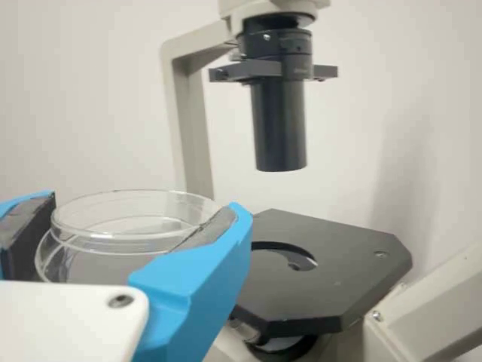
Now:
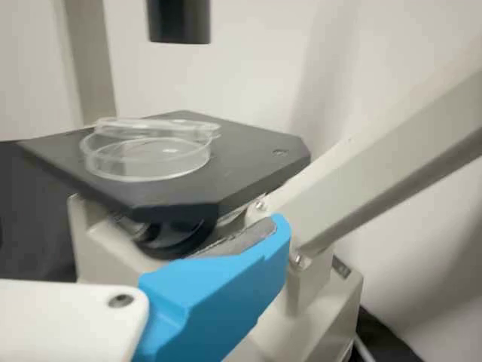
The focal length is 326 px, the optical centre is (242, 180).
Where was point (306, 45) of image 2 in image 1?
[381, 142]
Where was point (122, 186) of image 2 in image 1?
[248, 298]
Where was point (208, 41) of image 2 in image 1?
[305, 165]
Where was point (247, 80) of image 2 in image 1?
[324, 174]
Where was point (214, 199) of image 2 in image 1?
[336, 312]
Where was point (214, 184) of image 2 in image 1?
[329, 294]
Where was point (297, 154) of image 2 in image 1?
[398, 256]
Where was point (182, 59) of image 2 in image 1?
hidden
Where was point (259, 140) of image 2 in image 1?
[355, 240]
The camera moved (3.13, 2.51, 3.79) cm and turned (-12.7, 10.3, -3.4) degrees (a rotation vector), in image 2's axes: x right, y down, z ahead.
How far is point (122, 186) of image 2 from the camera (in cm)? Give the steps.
Same point in image 1: (248, 298)
Lens distortion: small
Without the rotation = (248, 298) rotated by (12.7, -10.3, 3.4) degrees = (185, 221)
Shift in x = 185 - 122 = 63 px
Pixels from centre = 185 - 242 = -57 px
Depth = (focal length * move right - pixels from centre * move ahead) / shift = (326 * 3.13 - (-57) * 3.79) / 63 = (1020.38 - (-216.03)) / 63 = 1236.41 / 63 = 19.6 cm
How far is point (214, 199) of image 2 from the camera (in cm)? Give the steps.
Same point in image 1: (336, 312)
Lens distortion: small
Without the rotation = (336, 312) rotated by (12.7, -10.3, 3.4) degrees = (266, 234)
Shift in x = 266 - 214 = 52 px
Pixels from centre = 266 - 242 = 24 px
Depth = (focal length * move right - pixels from centre * move ahead) / shift = (326 * 3.13 - 24 * 3.79) / 52 = (1020.38 - 90.96) / 52 = 929.42 / 52 = 17.9 cm
